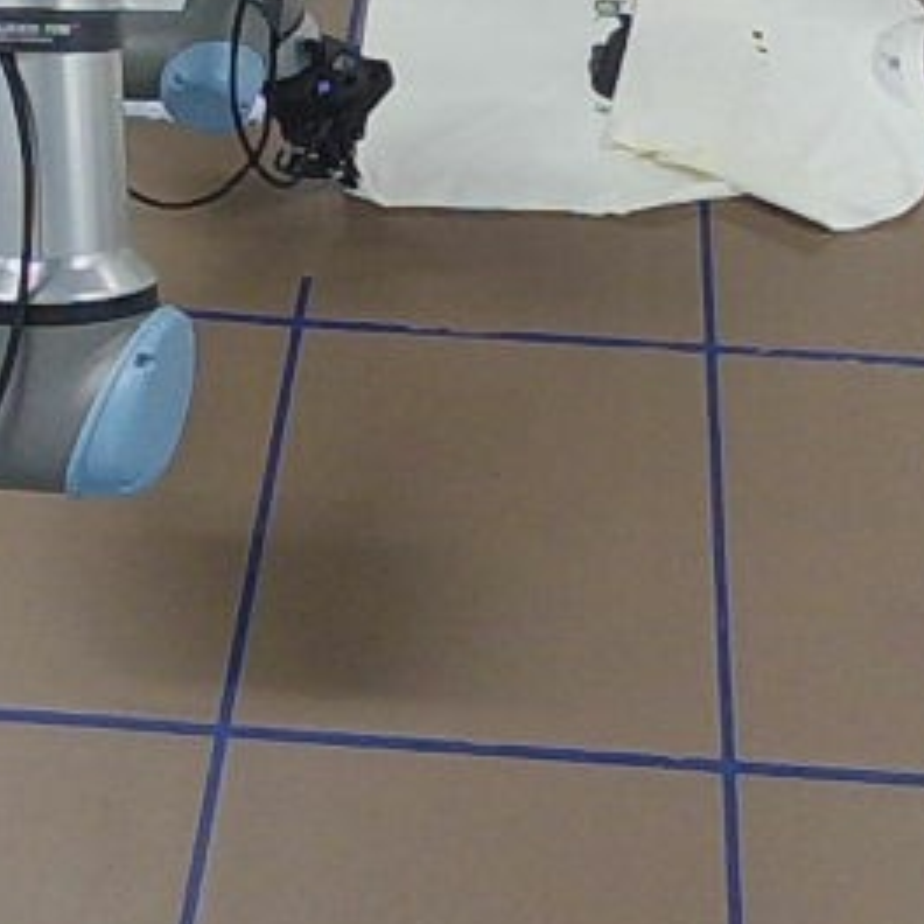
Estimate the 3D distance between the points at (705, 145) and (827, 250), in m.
0.176
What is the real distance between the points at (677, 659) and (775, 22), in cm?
80.6
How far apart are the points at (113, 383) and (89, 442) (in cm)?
3.7
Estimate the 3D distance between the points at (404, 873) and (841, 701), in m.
0.372
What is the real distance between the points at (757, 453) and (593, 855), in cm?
39.3
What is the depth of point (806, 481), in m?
1.158
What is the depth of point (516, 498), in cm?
114.7
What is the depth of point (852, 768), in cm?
100.7
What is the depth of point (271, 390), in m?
1.215
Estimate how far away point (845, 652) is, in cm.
106.2
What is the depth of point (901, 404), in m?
1.207
